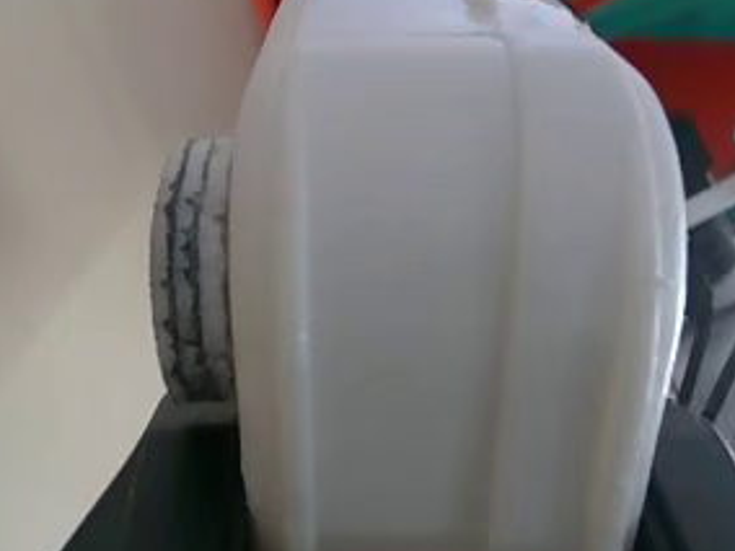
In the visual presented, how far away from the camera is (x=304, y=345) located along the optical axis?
0.188ft

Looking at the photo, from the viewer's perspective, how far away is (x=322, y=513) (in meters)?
0.059

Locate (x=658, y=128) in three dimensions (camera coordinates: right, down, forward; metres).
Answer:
(0.017, -0.009, 0.061)

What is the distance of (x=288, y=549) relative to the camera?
61 mm

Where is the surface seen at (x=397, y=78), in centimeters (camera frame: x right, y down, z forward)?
(0.2, -1.2, 6.1)

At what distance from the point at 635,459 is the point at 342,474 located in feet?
0.056

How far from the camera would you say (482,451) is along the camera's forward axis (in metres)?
0.058

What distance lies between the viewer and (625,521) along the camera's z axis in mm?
60

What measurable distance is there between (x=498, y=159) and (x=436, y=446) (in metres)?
0.017

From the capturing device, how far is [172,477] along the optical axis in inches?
2.59

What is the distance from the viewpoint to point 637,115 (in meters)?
0.060

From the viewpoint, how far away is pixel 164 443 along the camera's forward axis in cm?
7.0

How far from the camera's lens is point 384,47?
6.2cm

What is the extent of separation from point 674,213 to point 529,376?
0.042ft

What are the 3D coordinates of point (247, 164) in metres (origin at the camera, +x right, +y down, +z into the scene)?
(-0.007, -0.007, 0.062)
